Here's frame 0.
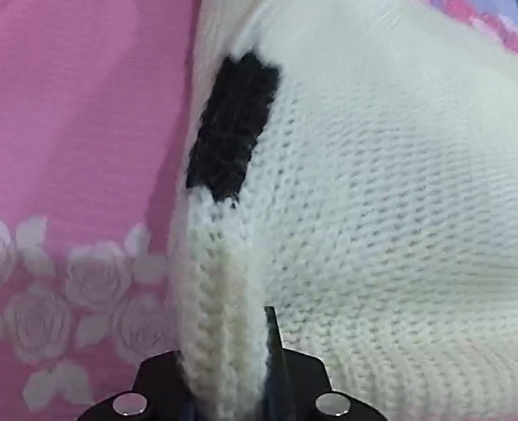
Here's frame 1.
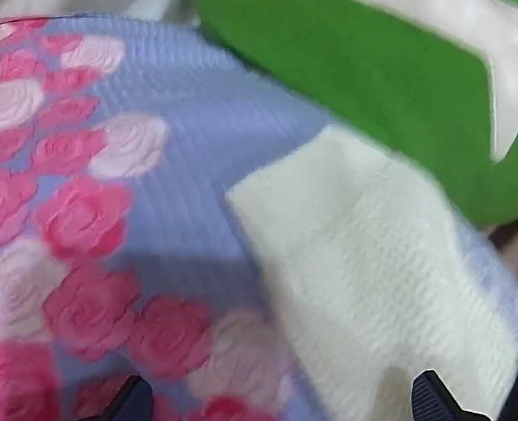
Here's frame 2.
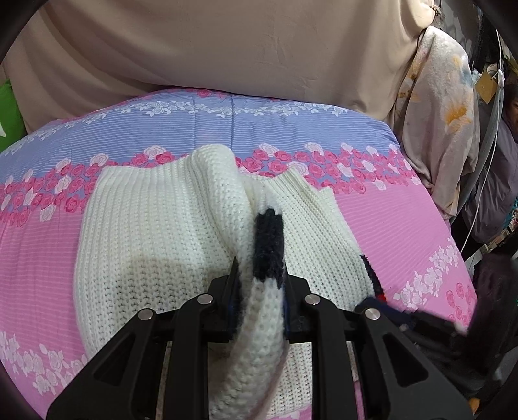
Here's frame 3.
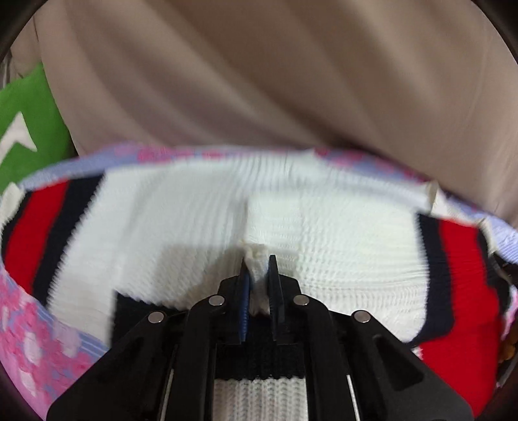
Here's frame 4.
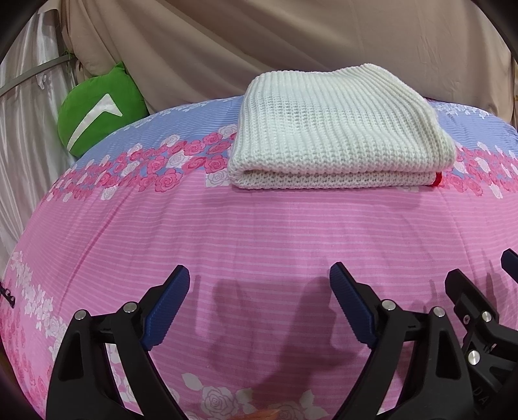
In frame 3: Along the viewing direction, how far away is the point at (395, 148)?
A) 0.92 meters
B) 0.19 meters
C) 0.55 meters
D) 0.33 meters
B
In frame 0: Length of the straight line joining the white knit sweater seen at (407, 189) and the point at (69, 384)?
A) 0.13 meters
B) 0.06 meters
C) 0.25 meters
A
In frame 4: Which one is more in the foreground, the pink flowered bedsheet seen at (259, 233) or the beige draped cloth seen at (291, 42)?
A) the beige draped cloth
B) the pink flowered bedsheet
B
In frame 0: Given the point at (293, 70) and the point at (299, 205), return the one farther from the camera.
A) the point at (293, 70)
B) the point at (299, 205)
A
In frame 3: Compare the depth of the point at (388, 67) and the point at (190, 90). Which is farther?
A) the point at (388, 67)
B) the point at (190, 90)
B
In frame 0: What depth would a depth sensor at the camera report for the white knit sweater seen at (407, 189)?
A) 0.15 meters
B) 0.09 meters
A
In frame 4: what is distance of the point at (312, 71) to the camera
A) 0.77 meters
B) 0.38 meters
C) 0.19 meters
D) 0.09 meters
B
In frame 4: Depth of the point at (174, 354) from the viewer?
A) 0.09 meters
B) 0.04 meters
A
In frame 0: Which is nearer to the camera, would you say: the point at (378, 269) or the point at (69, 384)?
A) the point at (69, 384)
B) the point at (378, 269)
A
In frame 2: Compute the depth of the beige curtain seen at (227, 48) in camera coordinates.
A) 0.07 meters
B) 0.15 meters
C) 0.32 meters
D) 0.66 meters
C
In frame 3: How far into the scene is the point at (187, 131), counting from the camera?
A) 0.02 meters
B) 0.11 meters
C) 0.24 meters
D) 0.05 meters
C
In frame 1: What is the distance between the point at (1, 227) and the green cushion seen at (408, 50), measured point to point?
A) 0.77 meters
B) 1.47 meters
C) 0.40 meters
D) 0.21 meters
D
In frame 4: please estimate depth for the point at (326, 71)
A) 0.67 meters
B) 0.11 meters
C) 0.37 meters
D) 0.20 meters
C
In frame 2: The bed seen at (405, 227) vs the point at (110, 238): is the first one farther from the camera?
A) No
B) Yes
B
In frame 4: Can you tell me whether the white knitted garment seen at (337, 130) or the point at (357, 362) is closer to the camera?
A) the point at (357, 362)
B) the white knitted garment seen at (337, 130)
A
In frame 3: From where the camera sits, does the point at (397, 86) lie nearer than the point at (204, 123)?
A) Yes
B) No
A
